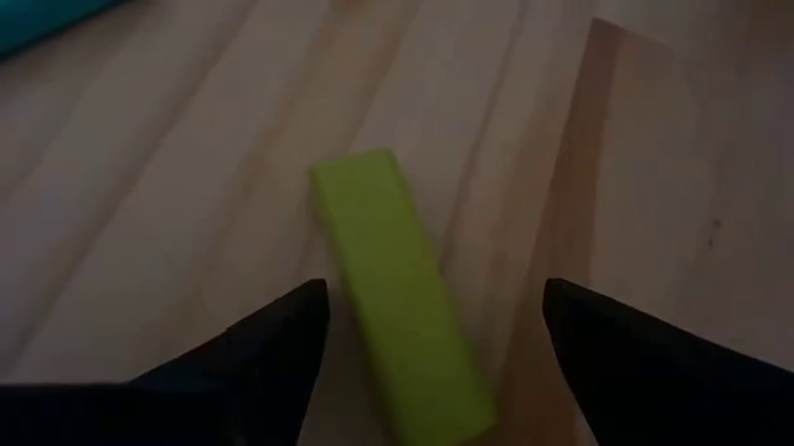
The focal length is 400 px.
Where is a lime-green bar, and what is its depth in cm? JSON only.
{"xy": [396, 295], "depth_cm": 9.2}
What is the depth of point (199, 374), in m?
0.059
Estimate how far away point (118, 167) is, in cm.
10.5
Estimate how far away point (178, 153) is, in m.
0.108
